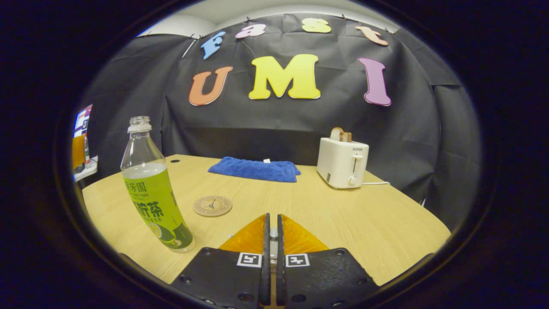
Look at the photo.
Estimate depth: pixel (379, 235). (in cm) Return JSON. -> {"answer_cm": 17.7}
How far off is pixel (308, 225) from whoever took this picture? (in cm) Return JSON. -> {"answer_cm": 24.1}
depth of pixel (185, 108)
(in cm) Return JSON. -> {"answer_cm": 79.4}
